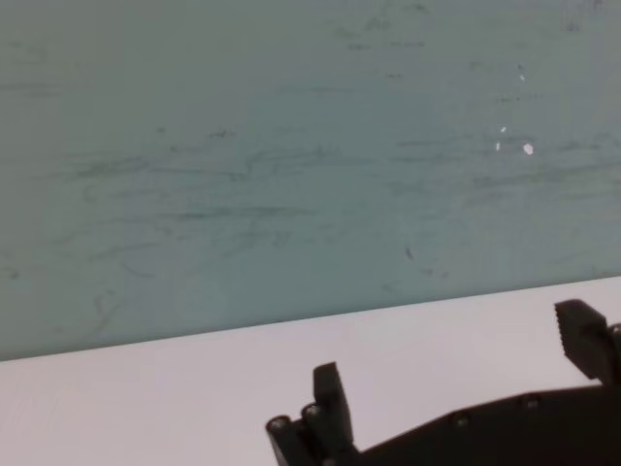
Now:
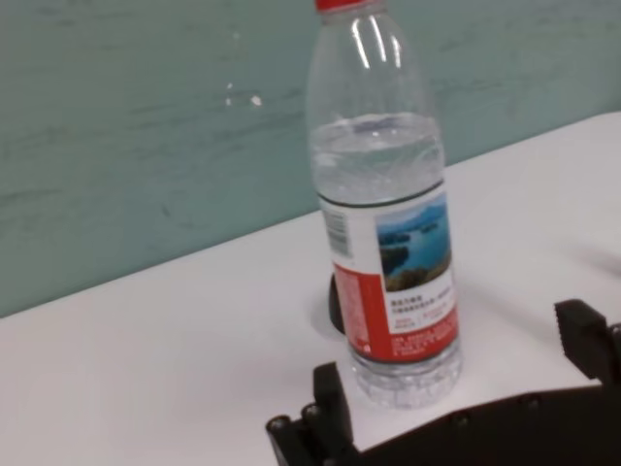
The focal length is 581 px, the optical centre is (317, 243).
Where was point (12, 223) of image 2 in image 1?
[263, 239]
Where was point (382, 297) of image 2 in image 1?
out of view
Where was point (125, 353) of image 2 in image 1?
[362, 395]
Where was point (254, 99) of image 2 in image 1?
[526, 147]
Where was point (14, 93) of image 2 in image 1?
[294, 112]
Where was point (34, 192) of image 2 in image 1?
[290, 212]
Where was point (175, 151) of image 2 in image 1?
[430, 192]
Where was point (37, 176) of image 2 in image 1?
[296, 196]
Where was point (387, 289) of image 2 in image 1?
out of view
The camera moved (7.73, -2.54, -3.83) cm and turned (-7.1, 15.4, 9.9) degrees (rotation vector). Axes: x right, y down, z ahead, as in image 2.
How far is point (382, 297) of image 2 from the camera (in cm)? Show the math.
In image 1: out of view, so can't triangulate
Depth by eye ≈ 28.3 cm
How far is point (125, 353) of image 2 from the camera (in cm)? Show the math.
In image 1: (362, 395)
Lens distortion: small
Corrected for the turn = (362, 395) rotated by (7.1, -15.4, -9.9) degrees = (225, 325)
Parallax in x = 225 - 125 = 100 px
Pixels from centre = 225 - 317 = -92 px
Depth = (focal length × move right - pixels from centre × move ahead) / parallax = (581 × 7.73 - (-92) × (-3.83)) / 100 = (4491.13 - 352.36) / 100 = 4138.77 / 100 = 41.4 cm
